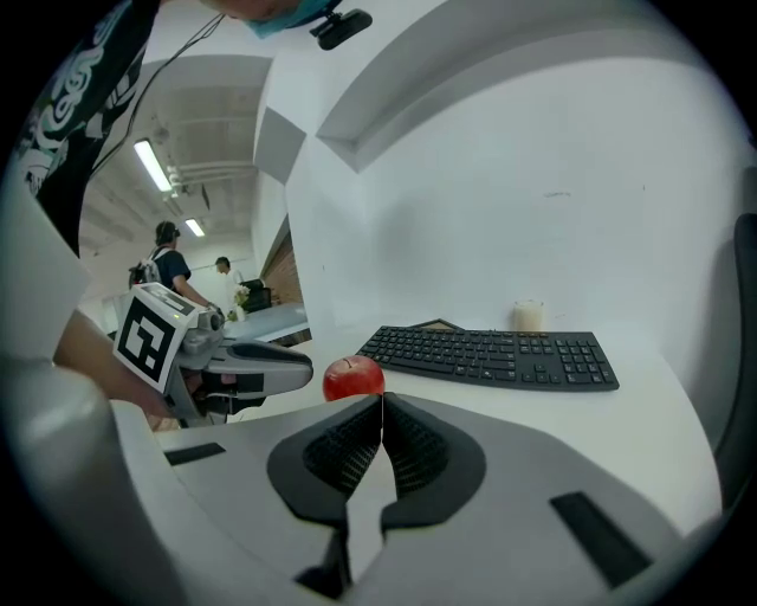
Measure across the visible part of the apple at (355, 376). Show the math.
Actual size ≈ 7.3 cm
Endpoints: (323, 380), (382, 373)
Apparent size = √((382 − 323)² + (380 − 373)²) = 59 px
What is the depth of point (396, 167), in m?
0.479
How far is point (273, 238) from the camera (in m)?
1.630
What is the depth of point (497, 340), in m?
0.280
